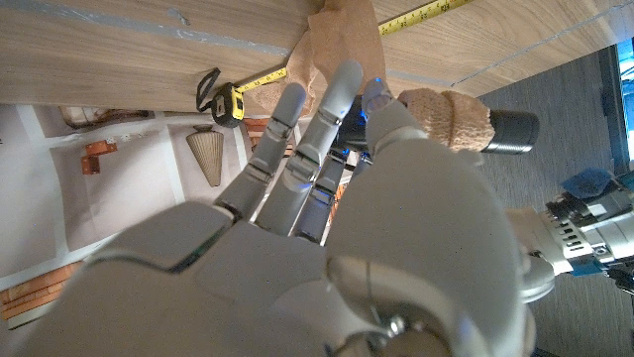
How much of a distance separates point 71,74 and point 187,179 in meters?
0.237

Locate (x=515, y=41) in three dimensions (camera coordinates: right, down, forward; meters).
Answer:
(0.365, -0.251, 0.413)

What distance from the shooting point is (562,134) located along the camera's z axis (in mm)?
1381

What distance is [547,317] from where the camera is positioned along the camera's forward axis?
151.4 centimetres

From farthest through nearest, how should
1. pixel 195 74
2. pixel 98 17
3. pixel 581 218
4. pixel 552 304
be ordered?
pixel 552 304 → pixel 195 74 → pixel 98 17 → pixel 581 218

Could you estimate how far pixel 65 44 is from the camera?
0.874ft

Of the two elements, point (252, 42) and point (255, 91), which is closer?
point (252, 42)

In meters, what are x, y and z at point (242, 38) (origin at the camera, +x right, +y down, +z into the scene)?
(-0.107, -0.186, 0.300)

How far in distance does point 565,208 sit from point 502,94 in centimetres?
191.3

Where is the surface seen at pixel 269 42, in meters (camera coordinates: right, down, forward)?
(-0.073, -0.190, 0.316)

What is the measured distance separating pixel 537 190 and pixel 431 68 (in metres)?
1.624

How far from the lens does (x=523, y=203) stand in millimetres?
1559

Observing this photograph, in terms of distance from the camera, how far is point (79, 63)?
301 mm

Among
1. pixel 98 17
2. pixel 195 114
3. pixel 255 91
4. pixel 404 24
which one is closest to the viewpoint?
pixel 98 17

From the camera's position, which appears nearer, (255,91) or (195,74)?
(195,74)

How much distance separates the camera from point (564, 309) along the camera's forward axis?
144.4 cm

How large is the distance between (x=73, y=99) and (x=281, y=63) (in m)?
0.367

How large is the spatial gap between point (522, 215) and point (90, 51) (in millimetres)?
535

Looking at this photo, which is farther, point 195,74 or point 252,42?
point 195,74

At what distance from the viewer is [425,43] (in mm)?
377

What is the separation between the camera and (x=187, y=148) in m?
0.496

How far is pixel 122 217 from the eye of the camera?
44.2 centimetres

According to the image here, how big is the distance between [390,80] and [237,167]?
41.2 cm
